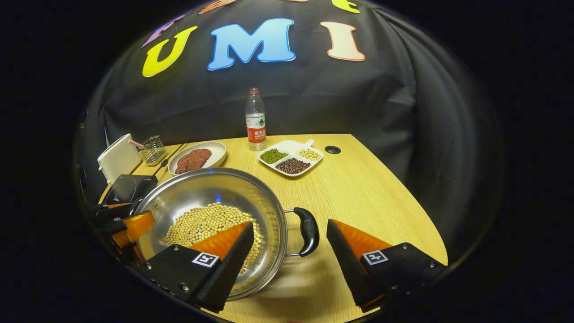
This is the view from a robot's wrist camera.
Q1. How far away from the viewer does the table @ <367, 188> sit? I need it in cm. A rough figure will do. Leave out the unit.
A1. 30

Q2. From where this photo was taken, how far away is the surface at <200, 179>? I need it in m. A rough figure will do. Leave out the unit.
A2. 0.25

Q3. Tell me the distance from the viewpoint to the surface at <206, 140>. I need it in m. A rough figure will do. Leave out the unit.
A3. 0.58

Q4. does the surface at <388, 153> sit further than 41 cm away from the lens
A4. Yes.

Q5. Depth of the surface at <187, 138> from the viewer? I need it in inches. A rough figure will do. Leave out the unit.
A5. 22

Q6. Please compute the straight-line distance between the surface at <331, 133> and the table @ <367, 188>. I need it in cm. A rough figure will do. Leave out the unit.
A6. 36

